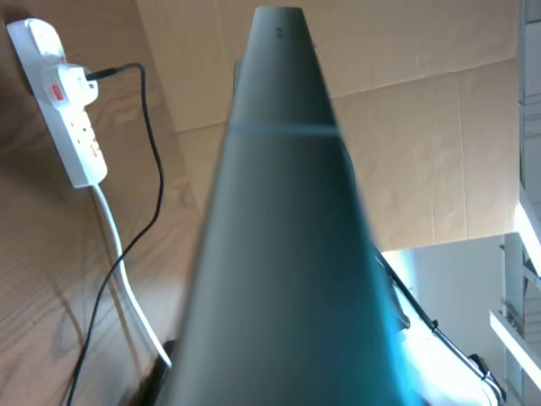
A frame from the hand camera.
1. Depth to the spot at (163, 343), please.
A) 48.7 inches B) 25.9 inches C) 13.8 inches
B
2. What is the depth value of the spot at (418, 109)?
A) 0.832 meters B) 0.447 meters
A
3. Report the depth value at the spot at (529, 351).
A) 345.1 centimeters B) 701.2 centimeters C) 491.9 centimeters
A
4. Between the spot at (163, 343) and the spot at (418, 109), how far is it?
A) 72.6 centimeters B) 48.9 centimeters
A
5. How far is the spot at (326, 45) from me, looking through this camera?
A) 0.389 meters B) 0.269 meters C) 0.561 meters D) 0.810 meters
D
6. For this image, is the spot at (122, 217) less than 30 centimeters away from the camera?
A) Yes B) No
B
